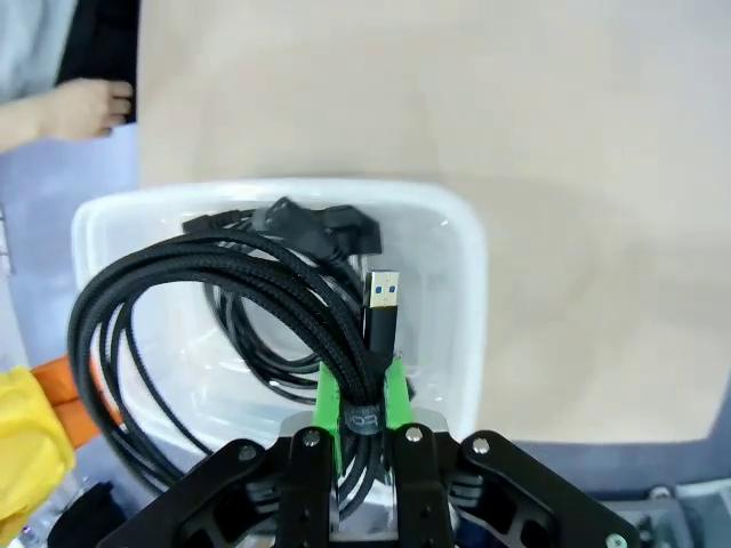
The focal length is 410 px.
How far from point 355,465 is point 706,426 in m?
0.360

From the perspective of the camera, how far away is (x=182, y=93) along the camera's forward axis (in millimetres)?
358

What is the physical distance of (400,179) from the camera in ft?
1.037

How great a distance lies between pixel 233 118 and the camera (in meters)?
0.348

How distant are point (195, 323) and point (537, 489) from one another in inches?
15.40

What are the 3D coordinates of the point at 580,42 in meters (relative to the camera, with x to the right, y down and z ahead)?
(0.161, -0.177, 0.243)

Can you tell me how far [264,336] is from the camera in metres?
0.373

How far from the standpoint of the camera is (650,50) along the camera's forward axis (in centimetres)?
22.5

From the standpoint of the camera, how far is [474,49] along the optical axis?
27.1 cm

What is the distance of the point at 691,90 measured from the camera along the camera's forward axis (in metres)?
0.222

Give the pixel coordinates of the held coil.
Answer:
(218,287)

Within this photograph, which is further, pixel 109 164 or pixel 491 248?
pixel 109 164

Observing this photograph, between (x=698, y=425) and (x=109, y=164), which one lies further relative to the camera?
(x=109, y=164)

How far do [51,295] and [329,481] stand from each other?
2.559 m

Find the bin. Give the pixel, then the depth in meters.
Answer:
[463, 287], 0.213 meters

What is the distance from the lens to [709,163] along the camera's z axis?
231 millimetres

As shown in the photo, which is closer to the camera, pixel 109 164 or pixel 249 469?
pixel 249 469

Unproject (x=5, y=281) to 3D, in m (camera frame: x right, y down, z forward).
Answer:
(-2.540, 0.007, 2.133)

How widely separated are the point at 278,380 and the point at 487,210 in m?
0.228
